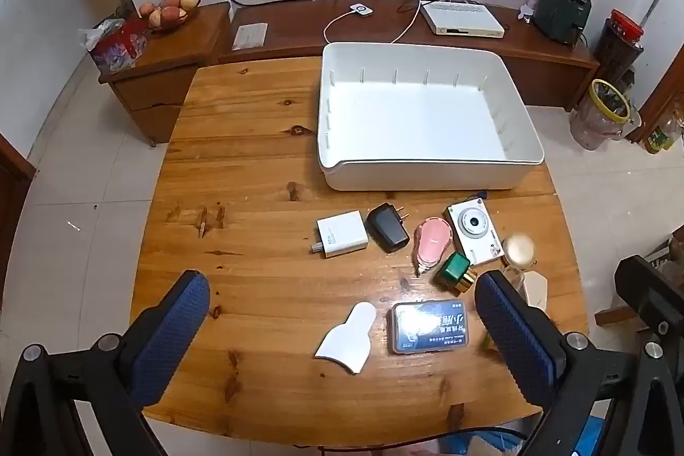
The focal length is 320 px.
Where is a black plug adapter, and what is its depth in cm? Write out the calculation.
Position in the image: (383, 223)
Opposite edges: (376, 208), (405, 245)
Apparent span = √((405 − 376)² + (245 − 208)²) = 47 px
Actual span ≈ 5.9 cm
Depth = focal length × actual span / apparent span = 320 × 5.9 / 47 = 40.2 cm
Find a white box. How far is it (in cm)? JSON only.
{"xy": [406, 116], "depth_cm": 50.9}
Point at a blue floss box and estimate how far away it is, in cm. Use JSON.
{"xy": [420, 326], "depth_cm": 31.5}
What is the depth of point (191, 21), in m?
1.04
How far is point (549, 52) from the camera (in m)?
1.09
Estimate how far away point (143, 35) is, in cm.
93.2
